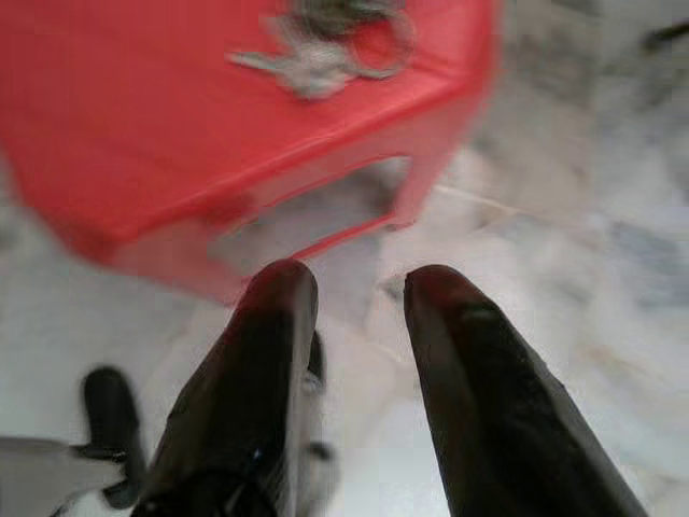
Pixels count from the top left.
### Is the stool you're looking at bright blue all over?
No, the stool is red, not blue.

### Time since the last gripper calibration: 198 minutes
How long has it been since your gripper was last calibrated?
My gripper was last calibrated 198 minutes ago.

### Which is at less depth: point 46,344 or the keys at 323,50?
the keys at 323,50

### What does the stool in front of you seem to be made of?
Plastic

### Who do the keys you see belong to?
Can't tell from the photo

